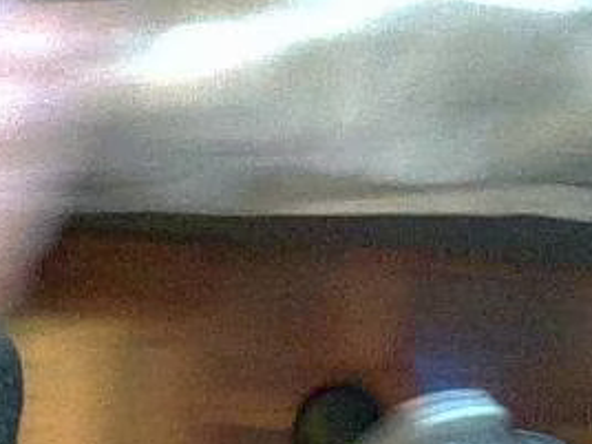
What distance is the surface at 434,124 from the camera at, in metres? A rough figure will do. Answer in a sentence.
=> The estimated depth of the surface at 434,124 from the camera is 0.25 m.
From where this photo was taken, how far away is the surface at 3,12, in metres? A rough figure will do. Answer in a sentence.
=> The surface at 3,12 appears at a camera distance of 0.21 m.
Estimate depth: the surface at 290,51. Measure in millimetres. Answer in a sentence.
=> The distance from the camera to the surface at 290,51 is 233 mm.
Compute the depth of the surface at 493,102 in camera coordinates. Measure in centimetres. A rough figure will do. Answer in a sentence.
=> The estimated depth of the surface at 493,102 from the camera is 24 cm.
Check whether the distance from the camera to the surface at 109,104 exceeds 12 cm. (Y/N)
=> Y
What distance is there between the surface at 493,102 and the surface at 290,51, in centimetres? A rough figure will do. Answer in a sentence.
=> The estimated distance from the surface at 290,51 to the surface at 493,102 is 6 cm.
